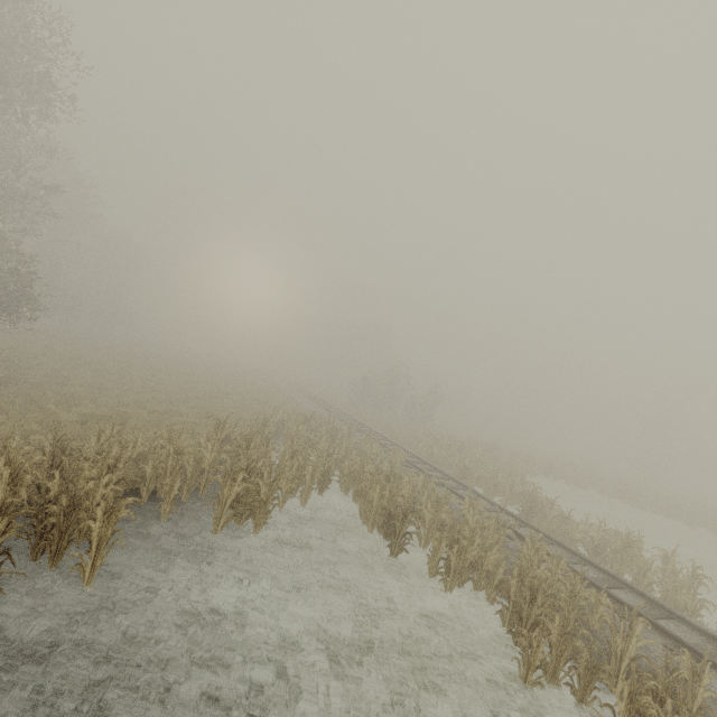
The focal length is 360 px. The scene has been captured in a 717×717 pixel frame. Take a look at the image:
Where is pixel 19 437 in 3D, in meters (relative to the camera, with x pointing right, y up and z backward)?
(-10.37, -2.42, -10.97)

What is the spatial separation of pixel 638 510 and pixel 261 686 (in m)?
35.0

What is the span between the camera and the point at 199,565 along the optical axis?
788cm

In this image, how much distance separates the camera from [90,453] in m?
8.77

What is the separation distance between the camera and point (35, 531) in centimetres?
654

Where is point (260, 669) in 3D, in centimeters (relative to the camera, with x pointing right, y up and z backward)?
(-159, -504, -581)

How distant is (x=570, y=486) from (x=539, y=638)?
103 ft

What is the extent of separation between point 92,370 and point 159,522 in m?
20.6

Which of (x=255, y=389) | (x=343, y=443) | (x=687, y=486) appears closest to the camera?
(x=343, y=443)

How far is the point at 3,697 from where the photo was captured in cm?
444

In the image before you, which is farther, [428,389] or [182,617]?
[428,389]

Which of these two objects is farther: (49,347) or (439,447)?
(49,347)

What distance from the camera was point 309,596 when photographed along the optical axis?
7902 millimetres

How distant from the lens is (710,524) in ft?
90.1

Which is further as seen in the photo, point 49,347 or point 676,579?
point 49,347

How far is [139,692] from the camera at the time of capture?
493 cm

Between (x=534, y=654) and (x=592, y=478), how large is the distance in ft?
100

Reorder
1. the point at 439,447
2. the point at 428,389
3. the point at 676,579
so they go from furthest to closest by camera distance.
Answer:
the point at 428,389, the point at 439,447, the point at 676,579

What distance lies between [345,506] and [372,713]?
7.92m
